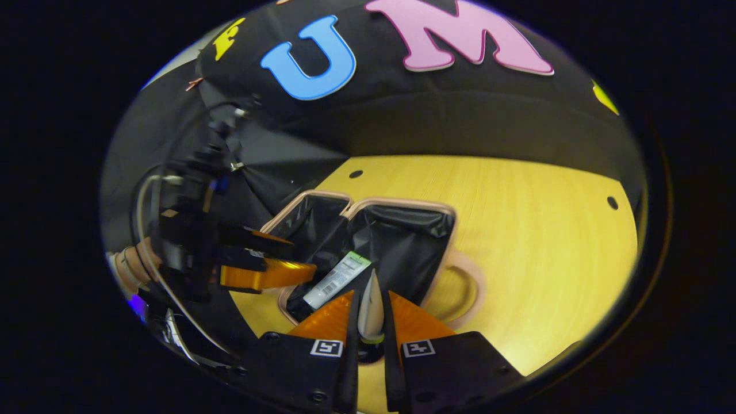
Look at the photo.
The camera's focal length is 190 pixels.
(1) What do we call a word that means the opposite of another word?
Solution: A word that means the opposite of another is called an antonym.
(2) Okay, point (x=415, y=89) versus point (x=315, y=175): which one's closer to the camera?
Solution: point (x=415, y=89)
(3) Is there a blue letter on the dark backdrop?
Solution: Yes, a blue letter U is on the dark backdrop.
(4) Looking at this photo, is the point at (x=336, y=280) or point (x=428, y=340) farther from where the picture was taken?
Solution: the point at (x=336, y=280)
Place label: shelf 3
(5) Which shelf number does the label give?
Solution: The label gives shelf number 3.
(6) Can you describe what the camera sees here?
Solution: A wide, rounded view shows a light wooden table with an open case that has a pink rim and a dark lining. A gripper with orange and black fingers holds a pale object near the case, and another robot arm reaches in from the left. Behind the table is dark cloth decorated with large colorful letters.
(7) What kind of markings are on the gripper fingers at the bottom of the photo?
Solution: Black and white square markers
